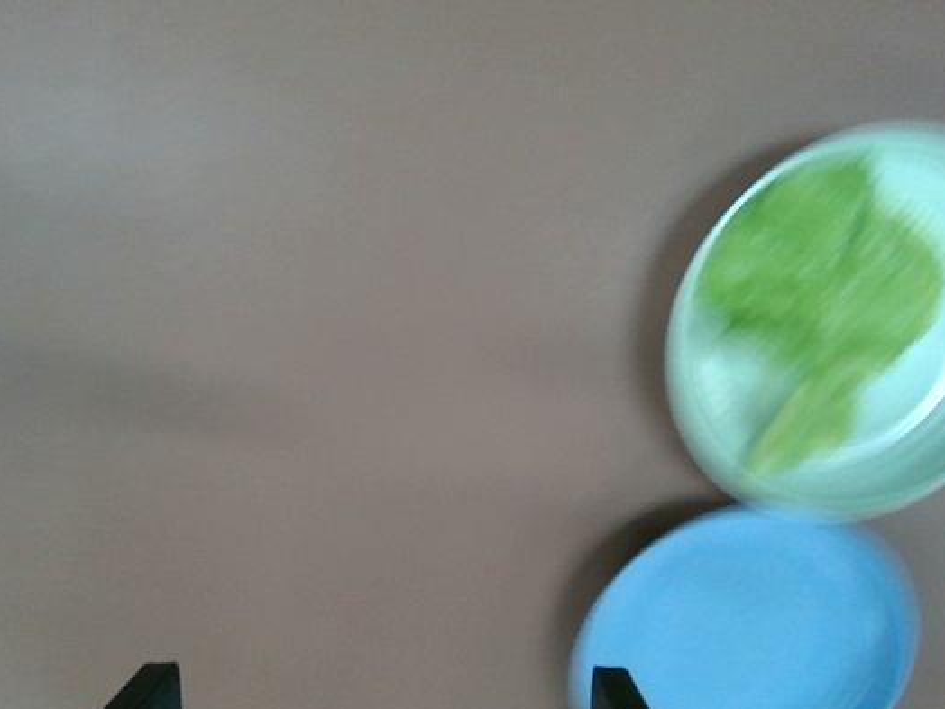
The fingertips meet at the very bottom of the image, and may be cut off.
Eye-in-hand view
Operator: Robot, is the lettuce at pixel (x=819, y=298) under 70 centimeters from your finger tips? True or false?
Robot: true
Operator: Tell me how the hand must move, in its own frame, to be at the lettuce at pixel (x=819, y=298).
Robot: right: 21.5 centimeters / up: 11.9 centimeters / forward: 21.2 centimeters
